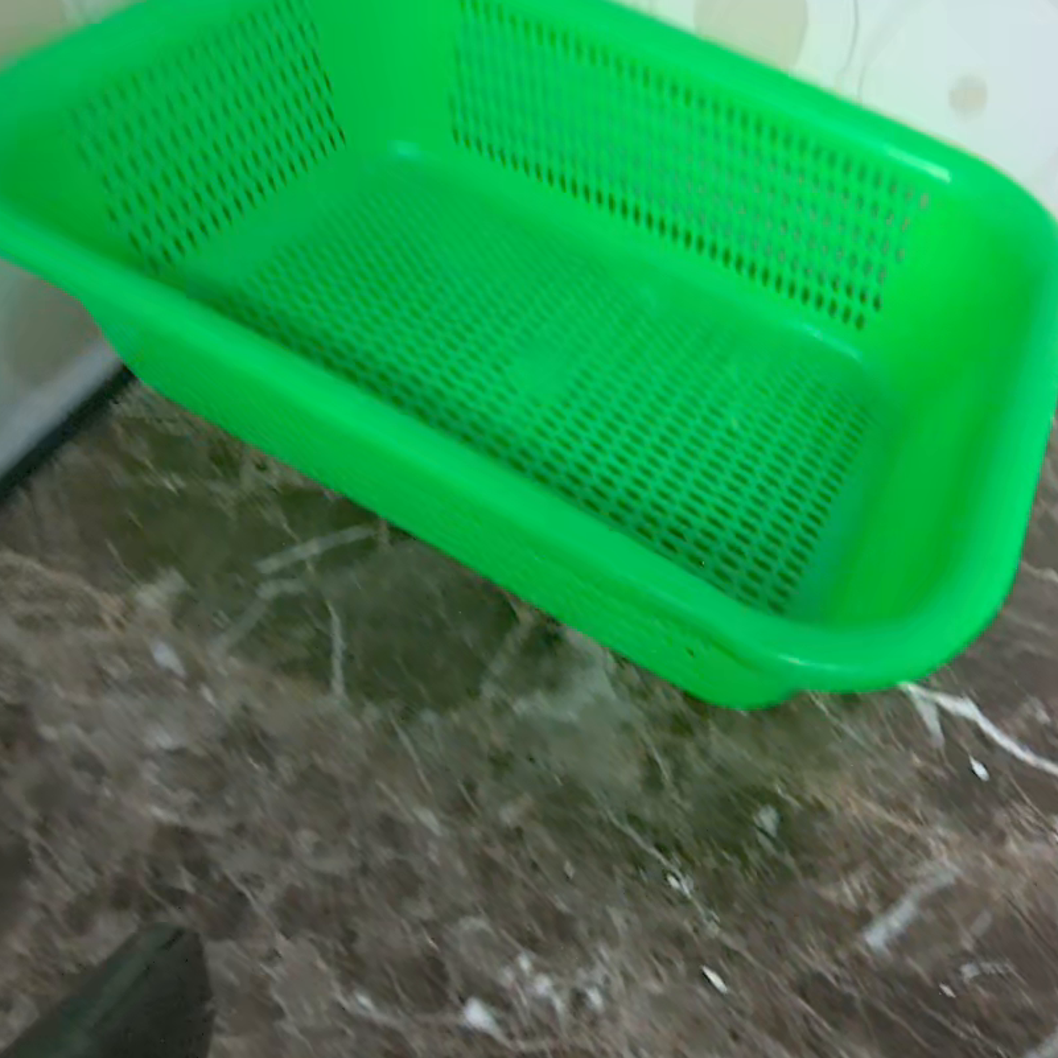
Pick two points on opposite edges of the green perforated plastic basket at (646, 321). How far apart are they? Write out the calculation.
Actual size ≈ 37.2 cm
Edges: (105, 21), (1023, 531)
Apparent size = √((1023 - 105)² + (531 - 21)²) = 1050 px
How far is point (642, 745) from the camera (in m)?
0.30
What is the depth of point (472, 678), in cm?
31.0
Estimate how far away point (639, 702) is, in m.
0.31
